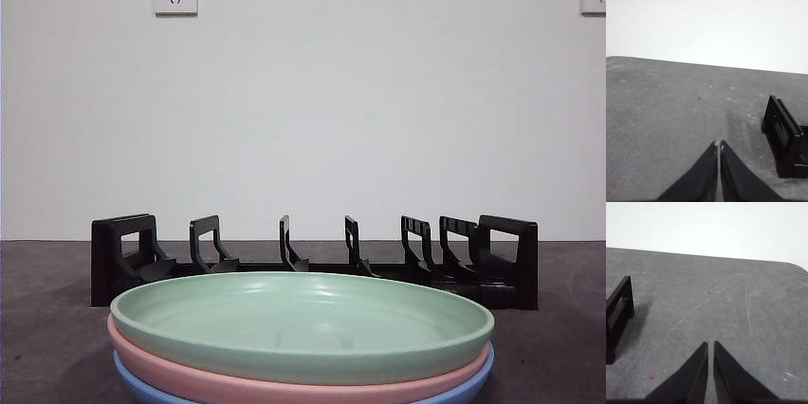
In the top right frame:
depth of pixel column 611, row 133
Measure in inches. 13.4
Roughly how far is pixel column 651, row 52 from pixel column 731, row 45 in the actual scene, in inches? 11.4
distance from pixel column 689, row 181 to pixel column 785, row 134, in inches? 9.6
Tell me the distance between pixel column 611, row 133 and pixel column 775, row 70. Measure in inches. 23.2
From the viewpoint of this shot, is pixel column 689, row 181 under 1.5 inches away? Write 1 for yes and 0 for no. 0
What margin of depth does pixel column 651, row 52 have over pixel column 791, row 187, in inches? 17.5
